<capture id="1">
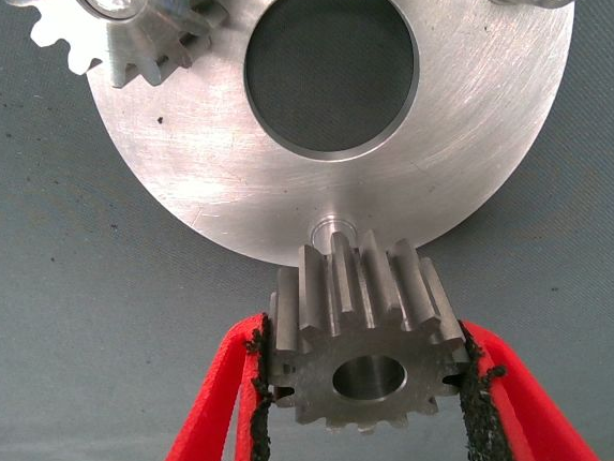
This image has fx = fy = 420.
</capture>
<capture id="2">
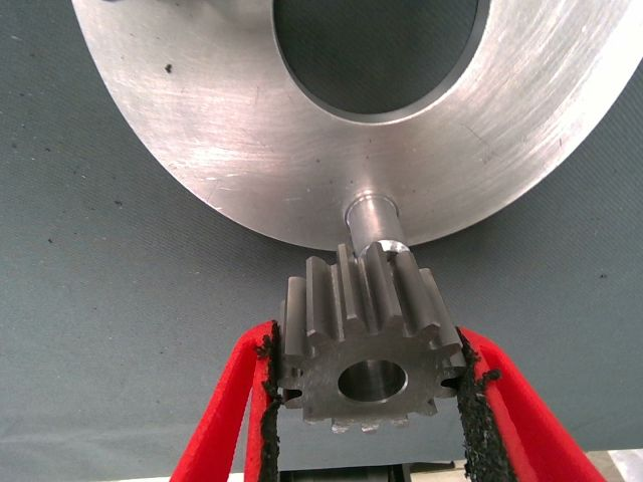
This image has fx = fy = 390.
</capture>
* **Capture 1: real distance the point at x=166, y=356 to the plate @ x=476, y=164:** 15.0 cm
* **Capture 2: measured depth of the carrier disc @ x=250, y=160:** 10.7 cm
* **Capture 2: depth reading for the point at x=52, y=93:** 9.9 cm
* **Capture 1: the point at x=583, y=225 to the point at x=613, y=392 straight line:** 12.3 cm
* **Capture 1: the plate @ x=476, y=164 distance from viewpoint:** 13.3 cm
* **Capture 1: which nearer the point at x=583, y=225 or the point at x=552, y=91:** The point at x=552, y=91
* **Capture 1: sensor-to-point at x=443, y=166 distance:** 13.3 cm
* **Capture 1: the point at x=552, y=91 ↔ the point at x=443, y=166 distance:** 3.8 cm
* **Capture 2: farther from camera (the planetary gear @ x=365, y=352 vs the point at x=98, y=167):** The point at x=98, y=167
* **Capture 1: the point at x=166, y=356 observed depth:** 18.7 cm
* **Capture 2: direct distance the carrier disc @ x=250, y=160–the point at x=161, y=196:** 3.3 cm
